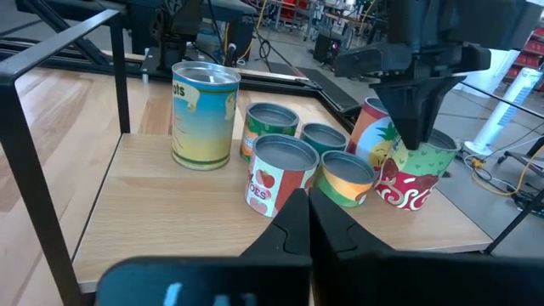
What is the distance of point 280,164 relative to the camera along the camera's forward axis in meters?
0.244

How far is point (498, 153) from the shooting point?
271.7 cm

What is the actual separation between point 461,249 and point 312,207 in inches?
11.03

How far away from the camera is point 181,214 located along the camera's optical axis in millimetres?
244

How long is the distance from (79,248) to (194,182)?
0.110 meters

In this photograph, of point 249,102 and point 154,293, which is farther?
point 249,102

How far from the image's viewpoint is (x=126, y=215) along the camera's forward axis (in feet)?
0.763

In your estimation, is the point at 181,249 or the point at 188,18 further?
the point at 188,18

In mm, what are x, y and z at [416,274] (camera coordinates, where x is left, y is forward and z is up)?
(-18, 35, -15)

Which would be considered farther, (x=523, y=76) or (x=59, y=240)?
(x=523, y=76)

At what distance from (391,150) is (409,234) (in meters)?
0.096

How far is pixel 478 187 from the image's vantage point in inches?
83.32

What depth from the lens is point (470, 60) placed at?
0.270m

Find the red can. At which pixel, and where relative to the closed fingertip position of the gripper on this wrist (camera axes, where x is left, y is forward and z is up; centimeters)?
(425, 155), offset (-14.5, 17.6, 1.8)

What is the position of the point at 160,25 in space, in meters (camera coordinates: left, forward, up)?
(0.234, 0.553, 0.262)

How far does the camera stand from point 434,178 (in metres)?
0.299

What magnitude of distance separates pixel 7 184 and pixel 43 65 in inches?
14.88

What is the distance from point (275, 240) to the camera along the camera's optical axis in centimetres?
6.4
